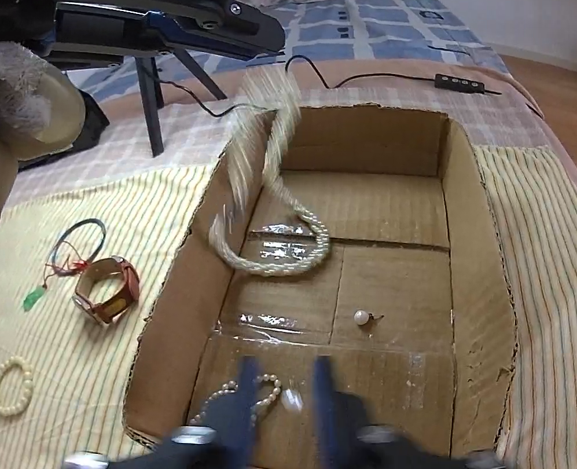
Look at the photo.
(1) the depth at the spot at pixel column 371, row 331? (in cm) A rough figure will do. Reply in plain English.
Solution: From the lens, the spot at pixel column 371, row 331 is about 21cm away.
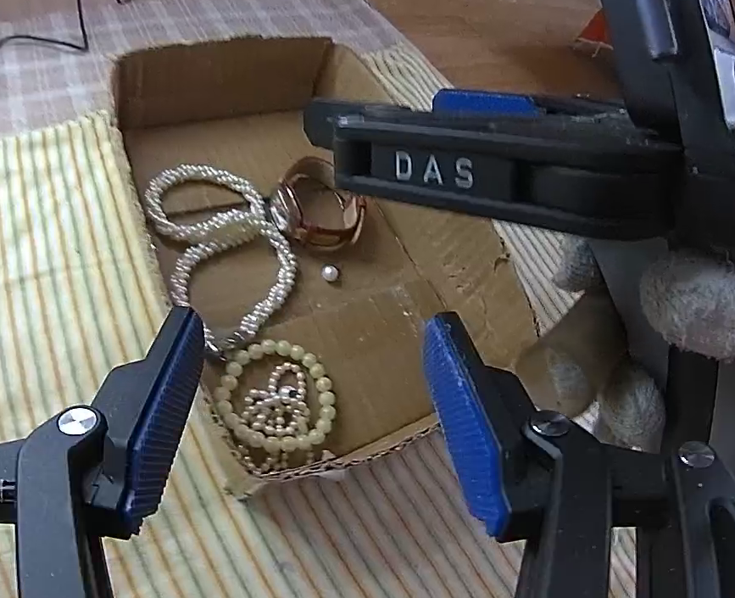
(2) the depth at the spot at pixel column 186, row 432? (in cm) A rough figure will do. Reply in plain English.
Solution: From the lens, the spot at pixel column 186, row 432 is about 24cm away.
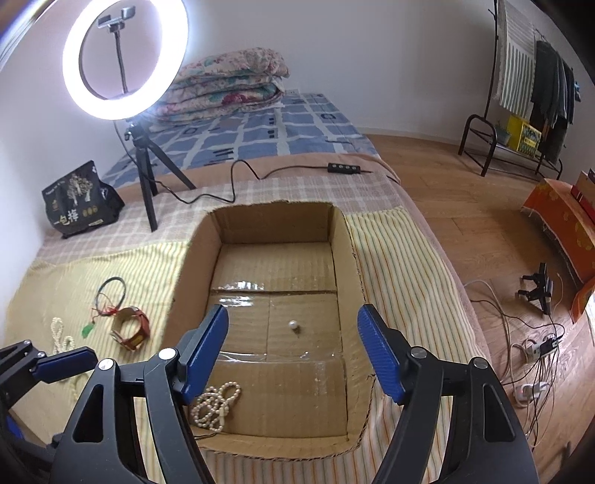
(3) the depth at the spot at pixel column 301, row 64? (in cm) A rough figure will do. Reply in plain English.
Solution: From the lens, the spot at pixel column 301, row 64 is about 111cm away.
